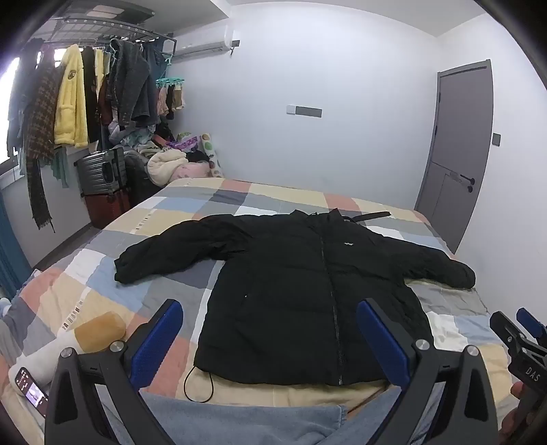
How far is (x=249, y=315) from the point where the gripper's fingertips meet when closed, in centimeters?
33.4

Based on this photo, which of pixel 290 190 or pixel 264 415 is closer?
pixel 264 415

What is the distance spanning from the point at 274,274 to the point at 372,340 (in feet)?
1.581

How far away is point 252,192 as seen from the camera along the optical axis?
3.879ft

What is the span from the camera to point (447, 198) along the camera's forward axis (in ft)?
4.484

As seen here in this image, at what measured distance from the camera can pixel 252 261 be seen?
2.015 feet

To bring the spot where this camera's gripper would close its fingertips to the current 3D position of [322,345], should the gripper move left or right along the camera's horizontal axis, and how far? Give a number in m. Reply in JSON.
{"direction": "right", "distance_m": 0.101}

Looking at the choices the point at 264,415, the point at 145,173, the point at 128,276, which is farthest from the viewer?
the point at 145,173

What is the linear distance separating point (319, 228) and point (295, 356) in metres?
0.531

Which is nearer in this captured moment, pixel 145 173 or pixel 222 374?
pixel 222 374

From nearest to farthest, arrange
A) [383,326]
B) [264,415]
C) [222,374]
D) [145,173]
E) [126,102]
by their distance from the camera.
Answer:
[383,326] → [264,415] → [222,374] → [126,102] → [145,173]

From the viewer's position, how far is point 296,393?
1.063 ft

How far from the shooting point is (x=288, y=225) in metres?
0.791

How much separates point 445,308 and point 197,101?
264.4 centimetres

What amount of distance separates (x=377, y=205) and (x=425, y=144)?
1336mm

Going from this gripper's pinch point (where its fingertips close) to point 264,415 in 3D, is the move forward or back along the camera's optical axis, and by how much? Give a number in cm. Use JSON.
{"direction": "forward", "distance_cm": 13.1}

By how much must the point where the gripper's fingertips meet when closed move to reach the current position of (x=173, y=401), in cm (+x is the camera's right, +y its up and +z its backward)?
(-17.0, -24.3, -12.4)

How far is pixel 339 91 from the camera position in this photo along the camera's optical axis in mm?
1604

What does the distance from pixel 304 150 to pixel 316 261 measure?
5.537 feet

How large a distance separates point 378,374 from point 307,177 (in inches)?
80.66

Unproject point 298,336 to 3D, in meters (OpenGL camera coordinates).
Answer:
(0.054, -0.194, -0.391)

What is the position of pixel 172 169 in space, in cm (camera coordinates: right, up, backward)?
(-98.2, 69.3, -183.0)

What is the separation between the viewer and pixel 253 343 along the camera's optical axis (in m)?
0.373

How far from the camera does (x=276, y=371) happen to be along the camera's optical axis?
335mm

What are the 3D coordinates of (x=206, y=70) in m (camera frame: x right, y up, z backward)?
(-0.716, 1.858, -1.662)

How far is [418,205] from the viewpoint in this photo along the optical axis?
1913 mm

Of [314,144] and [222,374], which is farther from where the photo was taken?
[314,144]
